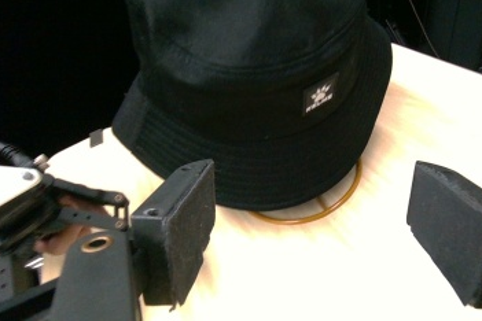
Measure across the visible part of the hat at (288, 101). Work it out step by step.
Physical size ≈ 25.5 cm
Edges: (122, 101), (381, 101)
Apparent size = 381 − 122 = 259 px
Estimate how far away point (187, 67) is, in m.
0.187
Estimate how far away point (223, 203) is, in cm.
27.7
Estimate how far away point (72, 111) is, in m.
1.010
